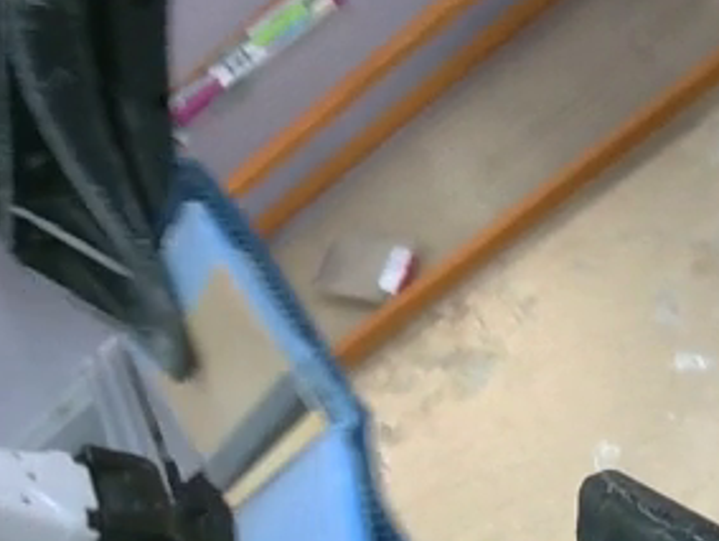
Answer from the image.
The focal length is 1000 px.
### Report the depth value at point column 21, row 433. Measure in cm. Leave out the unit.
87.8

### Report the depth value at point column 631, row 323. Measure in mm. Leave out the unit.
606

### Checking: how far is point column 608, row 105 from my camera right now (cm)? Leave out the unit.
70.8

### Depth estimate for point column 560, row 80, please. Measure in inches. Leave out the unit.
29.3

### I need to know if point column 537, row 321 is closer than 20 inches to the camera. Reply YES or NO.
NO.

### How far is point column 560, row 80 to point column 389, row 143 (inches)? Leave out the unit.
5.5

